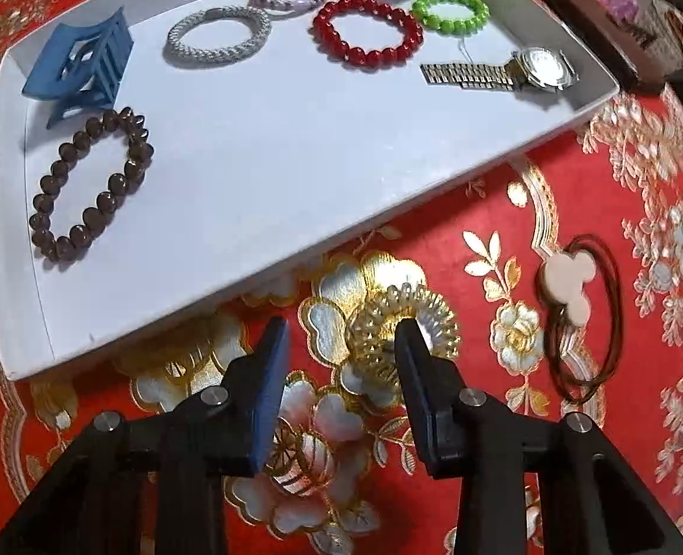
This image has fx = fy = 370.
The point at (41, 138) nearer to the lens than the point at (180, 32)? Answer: yep
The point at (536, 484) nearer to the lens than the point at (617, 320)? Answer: yep
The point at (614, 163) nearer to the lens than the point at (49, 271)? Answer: nope
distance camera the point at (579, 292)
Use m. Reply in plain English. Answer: 0.143 m from the camera.
